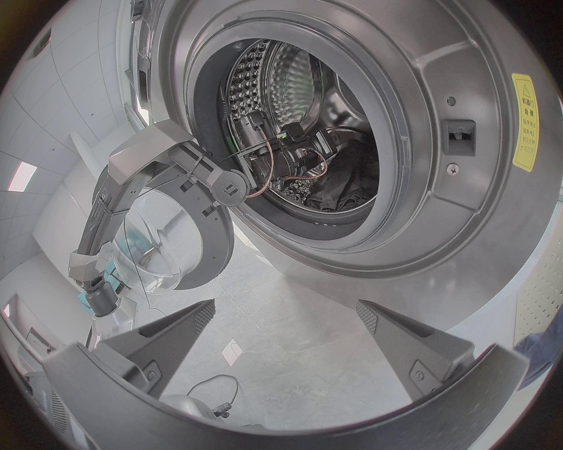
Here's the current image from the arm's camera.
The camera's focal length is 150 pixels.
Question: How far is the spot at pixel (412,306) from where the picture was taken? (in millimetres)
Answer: 196 mm.

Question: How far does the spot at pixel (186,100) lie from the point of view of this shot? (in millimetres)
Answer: 158 mm.

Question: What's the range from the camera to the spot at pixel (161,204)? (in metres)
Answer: 0.303 m.

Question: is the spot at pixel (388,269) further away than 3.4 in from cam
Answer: Yes.

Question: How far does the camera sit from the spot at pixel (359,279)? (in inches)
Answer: 9.7 in.

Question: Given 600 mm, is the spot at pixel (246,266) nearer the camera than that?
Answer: No.

